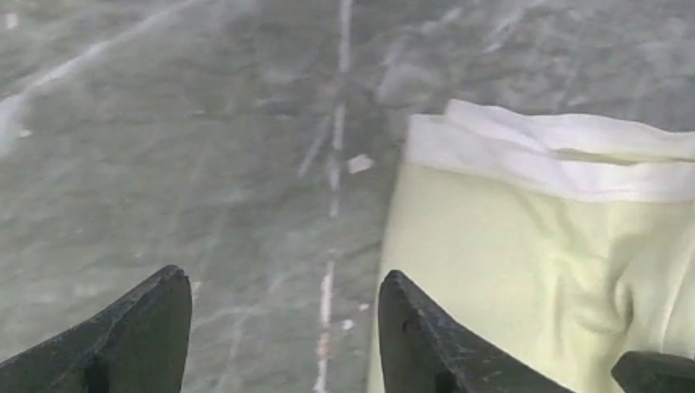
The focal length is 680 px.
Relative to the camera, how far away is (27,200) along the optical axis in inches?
8.38

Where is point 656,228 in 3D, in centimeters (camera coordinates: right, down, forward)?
(12.0, 1.2, 26.8)

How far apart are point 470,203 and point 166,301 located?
0.17m

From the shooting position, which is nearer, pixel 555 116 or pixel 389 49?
pixel 389 49

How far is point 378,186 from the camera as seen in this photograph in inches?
9.92

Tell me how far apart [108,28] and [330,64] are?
7.6 centimetres

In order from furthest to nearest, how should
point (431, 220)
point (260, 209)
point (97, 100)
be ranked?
point (431, 220) > point (260, 209) > point (97, 100)

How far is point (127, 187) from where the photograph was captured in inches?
8.77

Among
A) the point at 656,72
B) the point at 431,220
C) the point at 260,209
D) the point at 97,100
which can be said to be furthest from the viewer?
the point at 656,72

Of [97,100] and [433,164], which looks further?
[433,164]

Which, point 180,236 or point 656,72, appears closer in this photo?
point 180,236

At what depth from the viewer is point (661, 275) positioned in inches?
10.43

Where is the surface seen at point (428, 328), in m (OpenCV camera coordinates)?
(0.012, 0.020, 0.105)

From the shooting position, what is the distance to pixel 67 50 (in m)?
0.21

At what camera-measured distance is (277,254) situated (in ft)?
0.79

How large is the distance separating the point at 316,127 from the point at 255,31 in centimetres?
3.9

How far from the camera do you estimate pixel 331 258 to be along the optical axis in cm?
24.9

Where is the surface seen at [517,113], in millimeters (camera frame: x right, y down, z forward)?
(66, -33, 268)

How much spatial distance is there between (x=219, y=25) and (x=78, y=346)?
0.15 meters

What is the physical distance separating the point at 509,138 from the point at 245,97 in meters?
0.10

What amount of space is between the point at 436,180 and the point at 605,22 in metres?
0.10

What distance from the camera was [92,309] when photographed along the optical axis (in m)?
0.22

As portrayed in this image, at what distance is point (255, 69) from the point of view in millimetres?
233
